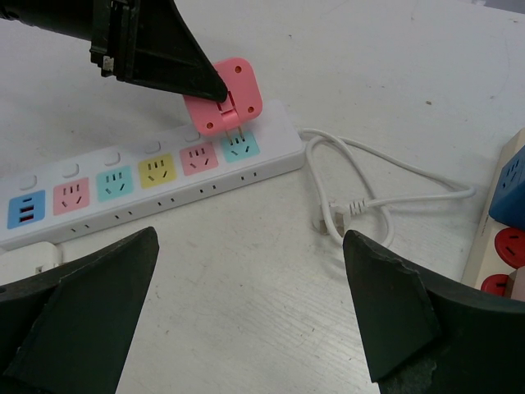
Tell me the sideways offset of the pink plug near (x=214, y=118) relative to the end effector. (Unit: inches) left by 1.5
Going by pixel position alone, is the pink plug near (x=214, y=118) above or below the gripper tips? above
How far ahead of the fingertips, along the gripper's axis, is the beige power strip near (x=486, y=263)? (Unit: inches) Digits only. 1.6
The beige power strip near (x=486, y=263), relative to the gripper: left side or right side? right
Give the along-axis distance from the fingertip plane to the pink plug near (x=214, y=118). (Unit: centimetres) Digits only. 15.4
